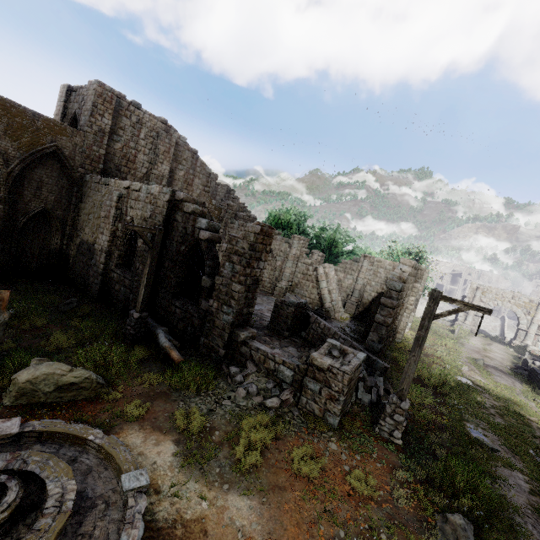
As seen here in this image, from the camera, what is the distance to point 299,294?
82.0ft

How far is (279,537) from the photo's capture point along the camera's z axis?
15.7 ft

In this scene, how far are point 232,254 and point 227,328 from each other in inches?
114

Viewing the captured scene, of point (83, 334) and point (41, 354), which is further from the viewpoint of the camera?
point (83, 334)

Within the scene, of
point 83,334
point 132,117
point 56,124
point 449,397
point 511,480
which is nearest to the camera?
point 511,480

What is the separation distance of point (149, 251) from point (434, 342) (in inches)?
890

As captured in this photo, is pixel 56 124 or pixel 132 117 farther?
pixel 132 117

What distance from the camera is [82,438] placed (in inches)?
210

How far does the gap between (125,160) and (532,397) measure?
30.2m

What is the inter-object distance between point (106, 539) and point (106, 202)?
52.2ft

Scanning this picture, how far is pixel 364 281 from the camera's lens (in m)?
26.5

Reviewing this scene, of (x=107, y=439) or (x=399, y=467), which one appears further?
(x=399, y=467)

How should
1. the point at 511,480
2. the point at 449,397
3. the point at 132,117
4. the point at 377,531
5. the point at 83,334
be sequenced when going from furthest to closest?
the point at 132,117 > the point at 449,397 > the point at 83,334 > the point at 511,480 > the point at 377,531

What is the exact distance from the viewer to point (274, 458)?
6484 millimetres

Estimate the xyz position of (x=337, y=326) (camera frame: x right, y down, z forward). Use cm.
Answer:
(507, 425, 2016)

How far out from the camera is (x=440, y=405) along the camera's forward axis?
37.3 feet

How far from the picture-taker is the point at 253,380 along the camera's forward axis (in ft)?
30.0

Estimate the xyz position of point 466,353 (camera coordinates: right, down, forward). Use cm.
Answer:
(1556, 666, 2142)

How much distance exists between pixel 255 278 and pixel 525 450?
1145 cm

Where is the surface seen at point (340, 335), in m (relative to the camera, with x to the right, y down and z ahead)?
(3.59, 3.33, 13.75)

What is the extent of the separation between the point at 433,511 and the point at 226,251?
9455mm

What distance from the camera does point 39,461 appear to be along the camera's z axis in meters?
4.42

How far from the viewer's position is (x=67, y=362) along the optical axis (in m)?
8.71
